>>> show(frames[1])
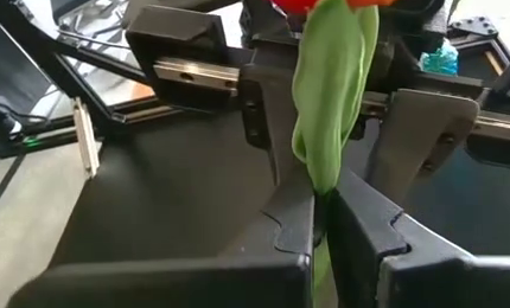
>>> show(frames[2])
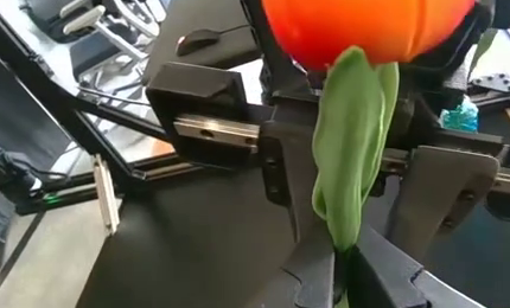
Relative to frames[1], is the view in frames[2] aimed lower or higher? higher
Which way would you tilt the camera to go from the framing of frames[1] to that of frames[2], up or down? up
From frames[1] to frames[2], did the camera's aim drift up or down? up
